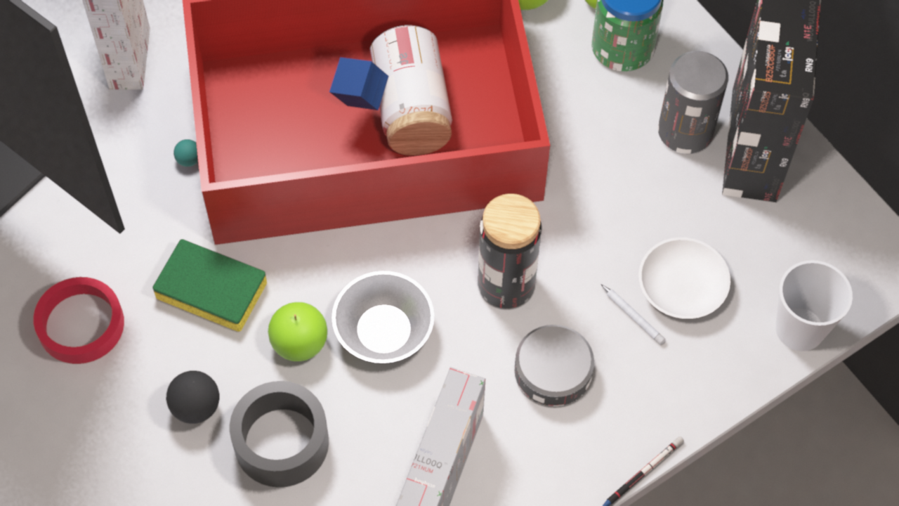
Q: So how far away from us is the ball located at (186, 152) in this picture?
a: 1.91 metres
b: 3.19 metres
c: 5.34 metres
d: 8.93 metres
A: a
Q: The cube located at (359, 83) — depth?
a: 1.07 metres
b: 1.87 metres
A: b
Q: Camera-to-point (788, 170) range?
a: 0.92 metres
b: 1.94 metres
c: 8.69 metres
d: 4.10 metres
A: b
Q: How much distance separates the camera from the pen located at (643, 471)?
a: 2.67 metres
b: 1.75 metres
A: b
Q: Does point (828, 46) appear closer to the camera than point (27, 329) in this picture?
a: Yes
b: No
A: b
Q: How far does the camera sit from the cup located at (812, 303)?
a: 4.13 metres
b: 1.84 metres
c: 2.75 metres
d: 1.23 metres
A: b
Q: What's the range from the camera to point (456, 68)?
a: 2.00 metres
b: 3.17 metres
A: a
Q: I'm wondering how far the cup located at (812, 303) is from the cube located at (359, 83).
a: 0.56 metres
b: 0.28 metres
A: a
